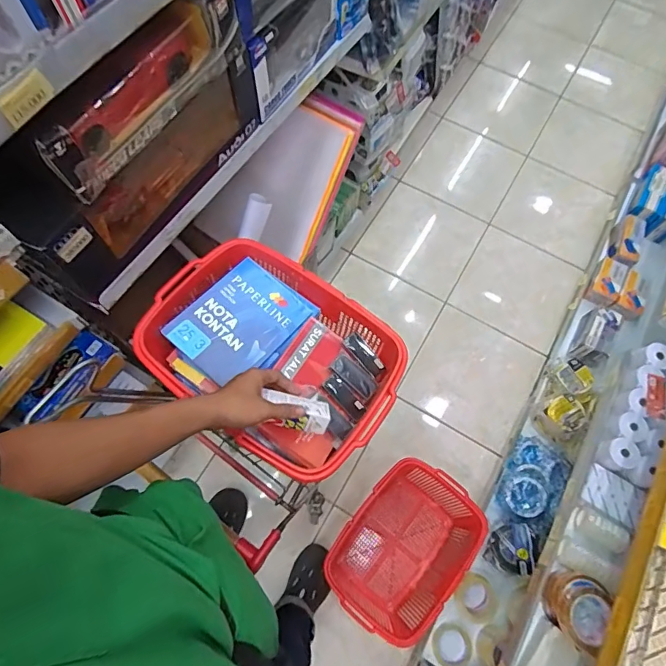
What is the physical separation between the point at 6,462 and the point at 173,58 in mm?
546

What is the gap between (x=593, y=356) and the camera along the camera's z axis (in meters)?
1.37

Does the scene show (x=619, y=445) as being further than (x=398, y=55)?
No

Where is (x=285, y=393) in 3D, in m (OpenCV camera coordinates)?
(-0.072, 0.091, 0.691)

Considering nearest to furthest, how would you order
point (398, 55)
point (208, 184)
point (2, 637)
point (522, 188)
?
1. point (2, 637)
2. point (208, 184)
3. point (398, 55)
4. point (522, 188)

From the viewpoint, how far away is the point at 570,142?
1807 mm

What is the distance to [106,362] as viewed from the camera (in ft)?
2.94

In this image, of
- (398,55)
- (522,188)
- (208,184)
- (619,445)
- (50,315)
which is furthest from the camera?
(522,188)

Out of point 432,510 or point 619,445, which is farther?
point 432,510

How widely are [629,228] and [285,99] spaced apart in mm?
1229

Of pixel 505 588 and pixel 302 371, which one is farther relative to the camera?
pixel 505 588

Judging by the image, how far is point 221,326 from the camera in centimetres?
78.6

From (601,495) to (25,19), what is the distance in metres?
1.20

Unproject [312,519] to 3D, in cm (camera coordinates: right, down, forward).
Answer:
(-6.1, 54.4, 133.5)

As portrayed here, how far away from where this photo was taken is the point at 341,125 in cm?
113.3

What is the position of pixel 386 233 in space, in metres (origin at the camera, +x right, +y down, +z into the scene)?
(0.204, -0.381, 1.762)

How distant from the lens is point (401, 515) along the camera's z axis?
1.36 metres

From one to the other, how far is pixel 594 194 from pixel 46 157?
5.921 feet

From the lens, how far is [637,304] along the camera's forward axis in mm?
1445

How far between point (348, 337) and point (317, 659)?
0.94 m

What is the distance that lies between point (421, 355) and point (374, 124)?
73.8 cm

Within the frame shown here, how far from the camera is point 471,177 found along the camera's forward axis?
183.6 cm

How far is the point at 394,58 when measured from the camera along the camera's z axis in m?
1.18
